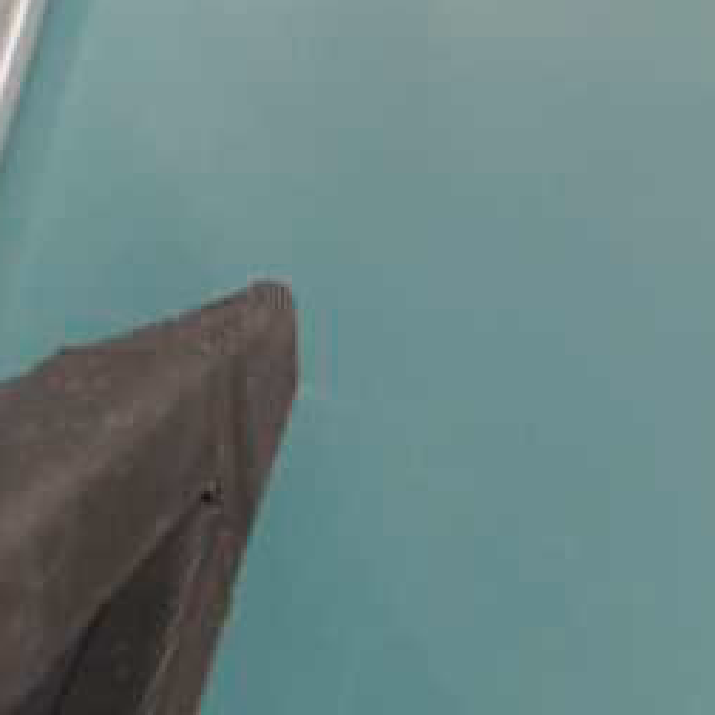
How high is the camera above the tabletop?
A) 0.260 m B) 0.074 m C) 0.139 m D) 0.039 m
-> A) 0.260 m
